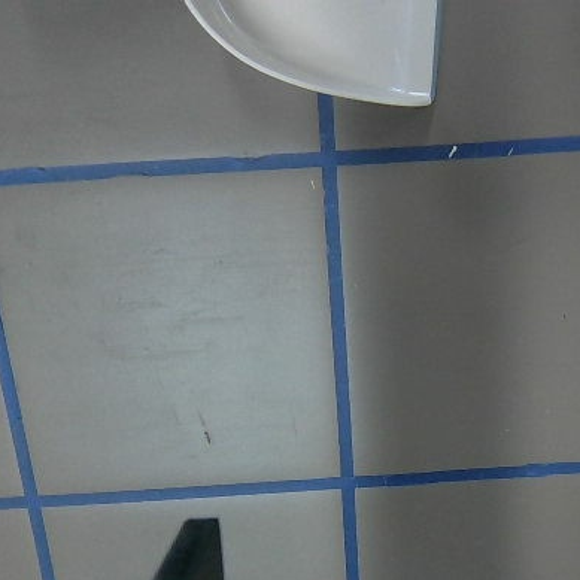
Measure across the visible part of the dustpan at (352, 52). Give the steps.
True span ≈ 12.8 cm
Edge pixels: (231, 52), (436, 52)
Span in the image = 436 - 231 = 205 px
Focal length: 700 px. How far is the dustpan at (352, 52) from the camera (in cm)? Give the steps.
Depth = focal length · true span / span in the image = 700 · 12.8 / 205 = 43.7 cm
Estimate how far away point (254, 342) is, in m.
0.496
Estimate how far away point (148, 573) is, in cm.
54.9
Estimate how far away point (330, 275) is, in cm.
48.4
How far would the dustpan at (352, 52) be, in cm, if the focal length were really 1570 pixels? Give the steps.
Depth = focal length · true span / span in the image = 1570 · 12.8 / 205 = 98.0 cm
